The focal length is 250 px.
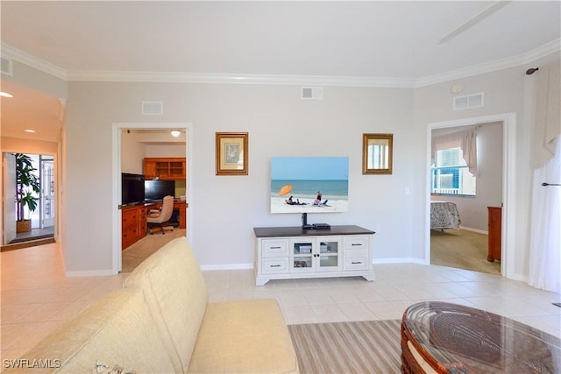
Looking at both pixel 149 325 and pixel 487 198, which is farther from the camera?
pixel 487 198

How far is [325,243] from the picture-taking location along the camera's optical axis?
10.8ft

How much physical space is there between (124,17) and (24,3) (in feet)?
2.45

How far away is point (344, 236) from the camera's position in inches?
129

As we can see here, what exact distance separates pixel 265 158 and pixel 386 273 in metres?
2.37

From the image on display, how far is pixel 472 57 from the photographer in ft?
10.4

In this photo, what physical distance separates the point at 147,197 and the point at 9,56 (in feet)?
15.5

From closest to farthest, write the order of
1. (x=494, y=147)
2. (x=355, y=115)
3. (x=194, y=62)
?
(x=194, y=62) → (x=355, y=115) → (x=494, y=147)

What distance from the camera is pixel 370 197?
3889 mm

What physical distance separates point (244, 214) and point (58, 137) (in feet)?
16.7

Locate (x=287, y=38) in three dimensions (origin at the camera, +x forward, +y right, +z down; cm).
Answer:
(270, 7, -159)

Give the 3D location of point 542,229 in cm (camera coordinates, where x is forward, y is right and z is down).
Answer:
(301, 312, 50)

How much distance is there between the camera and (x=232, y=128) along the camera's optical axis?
3.63 m

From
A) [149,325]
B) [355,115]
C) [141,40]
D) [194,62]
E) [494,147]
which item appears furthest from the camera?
[494,147]

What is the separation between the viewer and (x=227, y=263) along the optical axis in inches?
145

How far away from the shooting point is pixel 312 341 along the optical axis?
203cm

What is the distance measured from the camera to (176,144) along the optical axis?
23.4 ft

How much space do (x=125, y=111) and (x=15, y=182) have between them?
5.10 metres

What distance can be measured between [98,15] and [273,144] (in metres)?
2.29

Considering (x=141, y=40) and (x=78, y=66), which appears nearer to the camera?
(x=141, y=40)

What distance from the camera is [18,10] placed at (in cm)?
219

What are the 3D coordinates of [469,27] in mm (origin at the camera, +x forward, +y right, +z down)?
(2508, 1881, -1589)

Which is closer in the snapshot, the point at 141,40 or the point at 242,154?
the point at 141,40
